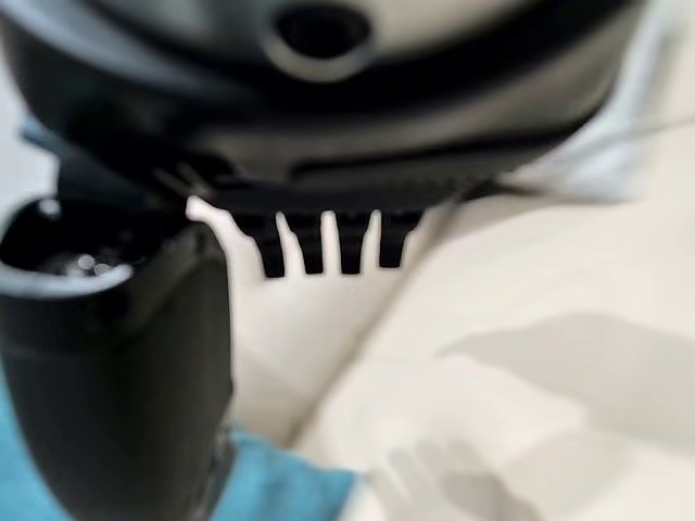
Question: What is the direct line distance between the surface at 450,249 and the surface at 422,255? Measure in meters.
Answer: 0.046 m

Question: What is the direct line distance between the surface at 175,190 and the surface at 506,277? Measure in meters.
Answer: 0.383 m

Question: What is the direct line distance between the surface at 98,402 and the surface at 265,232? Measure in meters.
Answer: 0.061 m

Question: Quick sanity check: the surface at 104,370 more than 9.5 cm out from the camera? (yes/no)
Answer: no

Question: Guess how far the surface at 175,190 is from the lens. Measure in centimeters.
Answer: 6.8 cm

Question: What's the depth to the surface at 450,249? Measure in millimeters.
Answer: 488 mm

